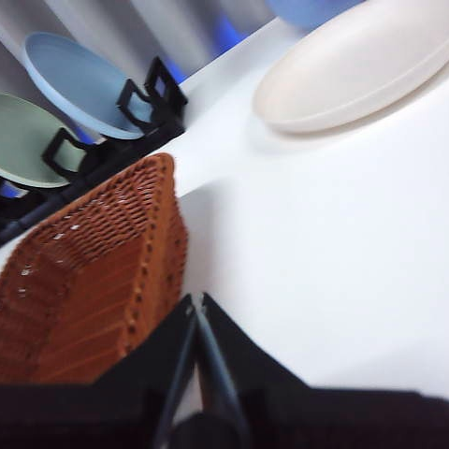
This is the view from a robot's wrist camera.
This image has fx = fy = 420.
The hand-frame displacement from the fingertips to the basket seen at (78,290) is 114 millimetres left, 133 millimetres down and 248 millimetres forward.
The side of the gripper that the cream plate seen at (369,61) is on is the right.
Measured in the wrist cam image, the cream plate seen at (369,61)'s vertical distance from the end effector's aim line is 70 millimetres up.
